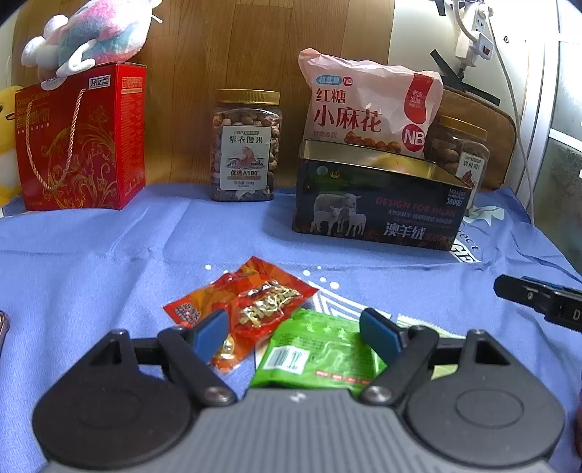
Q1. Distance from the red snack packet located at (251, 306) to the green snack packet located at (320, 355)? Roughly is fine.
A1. 59 mm

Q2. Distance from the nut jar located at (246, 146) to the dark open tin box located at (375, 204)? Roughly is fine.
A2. 177 mm

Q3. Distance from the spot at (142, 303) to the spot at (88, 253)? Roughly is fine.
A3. 98 mm

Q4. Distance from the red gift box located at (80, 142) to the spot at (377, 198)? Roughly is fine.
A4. 371 mm

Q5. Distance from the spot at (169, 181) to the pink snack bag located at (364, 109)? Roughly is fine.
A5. 328 mm

